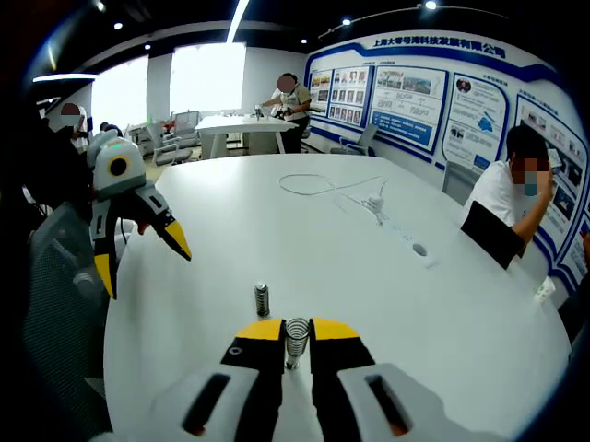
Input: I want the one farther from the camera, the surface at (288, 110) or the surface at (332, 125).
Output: surface at (332, 125)
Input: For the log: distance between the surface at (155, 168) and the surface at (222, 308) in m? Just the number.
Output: 3.93
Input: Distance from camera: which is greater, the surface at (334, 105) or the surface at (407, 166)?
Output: surface at (334, 105)
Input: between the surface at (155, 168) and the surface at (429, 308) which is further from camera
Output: surface at (155, 168)
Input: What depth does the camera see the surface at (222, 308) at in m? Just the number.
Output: 0.22
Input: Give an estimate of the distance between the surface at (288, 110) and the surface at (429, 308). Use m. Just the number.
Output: 2.66
